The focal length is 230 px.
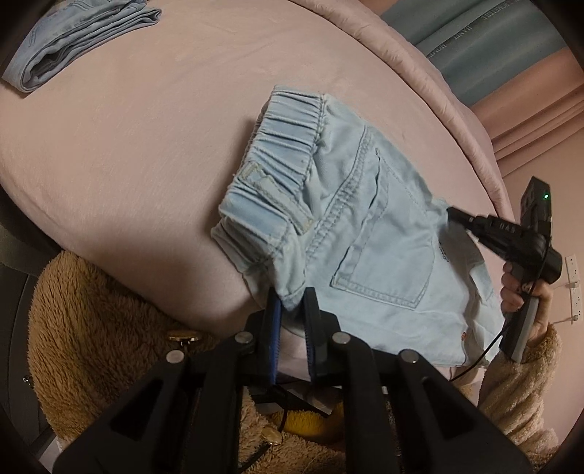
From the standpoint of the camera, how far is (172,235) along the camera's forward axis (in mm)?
116

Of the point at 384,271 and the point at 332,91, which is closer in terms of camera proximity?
the point at 384,271

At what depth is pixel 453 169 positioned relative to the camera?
0.430 meters

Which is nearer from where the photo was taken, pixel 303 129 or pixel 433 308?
pixel 303 129

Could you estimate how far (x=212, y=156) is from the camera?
14.2cm

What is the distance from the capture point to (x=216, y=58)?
0.172 meters

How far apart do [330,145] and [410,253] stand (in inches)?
5.27

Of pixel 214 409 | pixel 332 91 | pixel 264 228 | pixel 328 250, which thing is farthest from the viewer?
pixel 332 91

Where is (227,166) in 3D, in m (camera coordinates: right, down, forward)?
(-0.047, -0.051, 0.146)

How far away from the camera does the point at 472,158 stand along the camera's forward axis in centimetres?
59.9

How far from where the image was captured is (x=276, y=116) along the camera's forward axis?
0.403 feet

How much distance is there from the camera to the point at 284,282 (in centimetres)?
11.1

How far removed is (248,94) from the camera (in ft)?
0.582

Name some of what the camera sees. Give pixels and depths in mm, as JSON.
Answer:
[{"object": "bed", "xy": [138, 120], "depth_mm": 118}, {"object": "pants", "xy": [369, 233], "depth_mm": 178}]

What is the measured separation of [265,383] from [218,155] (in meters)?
0.143

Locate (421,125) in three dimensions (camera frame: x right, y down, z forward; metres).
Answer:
(0.293, -0.260, 0.405)

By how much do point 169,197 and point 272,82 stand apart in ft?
0.579

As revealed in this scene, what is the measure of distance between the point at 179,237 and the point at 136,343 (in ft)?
0.232
